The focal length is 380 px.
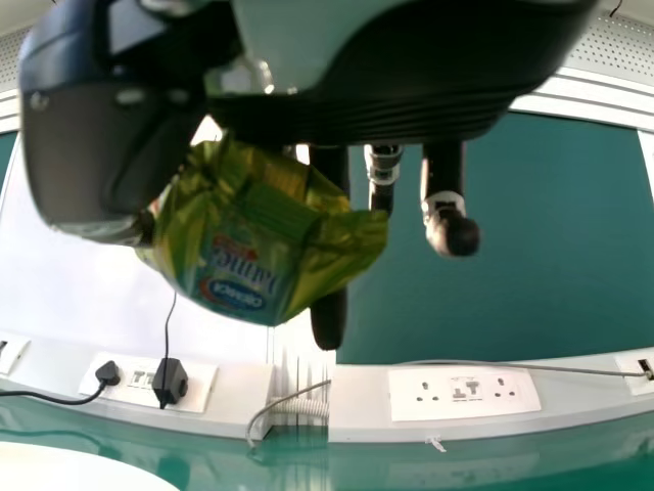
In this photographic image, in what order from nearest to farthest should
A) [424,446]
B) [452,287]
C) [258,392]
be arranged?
[424,446], [258,392], [452,287]

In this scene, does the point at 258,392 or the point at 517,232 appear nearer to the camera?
the point at 258,392

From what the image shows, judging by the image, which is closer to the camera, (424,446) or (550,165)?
(424,446)

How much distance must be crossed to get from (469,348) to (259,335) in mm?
350

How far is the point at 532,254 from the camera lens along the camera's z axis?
24.73 inches

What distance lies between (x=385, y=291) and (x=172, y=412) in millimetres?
384

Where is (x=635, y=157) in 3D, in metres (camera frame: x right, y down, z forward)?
(0.595, -0.186, 0.658)

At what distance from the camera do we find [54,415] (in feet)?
1.473

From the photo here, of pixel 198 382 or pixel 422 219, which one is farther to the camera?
pixel 422 219

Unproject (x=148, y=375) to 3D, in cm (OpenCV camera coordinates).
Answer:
(-32.0, 20.7, 54.9)

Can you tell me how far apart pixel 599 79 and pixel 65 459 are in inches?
42.78

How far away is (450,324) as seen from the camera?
613mm

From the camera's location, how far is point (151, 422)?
49.5 cm

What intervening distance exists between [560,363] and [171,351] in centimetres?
65.5

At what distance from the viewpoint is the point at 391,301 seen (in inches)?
24.72

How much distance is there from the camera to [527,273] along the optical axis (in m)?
0.622

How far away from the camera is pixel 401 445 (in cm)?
47.0

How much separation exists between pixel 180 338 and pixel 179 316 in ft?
0.124

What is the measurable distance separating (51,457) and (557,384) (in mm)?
651

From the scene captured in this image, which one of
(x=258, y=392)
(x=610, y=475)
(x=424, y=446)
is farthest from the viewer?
(x=258, y=392)

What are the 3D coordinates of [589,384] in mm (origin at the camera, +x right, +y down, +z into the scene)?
(371, 213, 506)

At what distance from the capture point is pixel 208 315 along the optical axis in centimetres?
63.6

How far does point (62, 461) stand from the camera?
10.49 inches
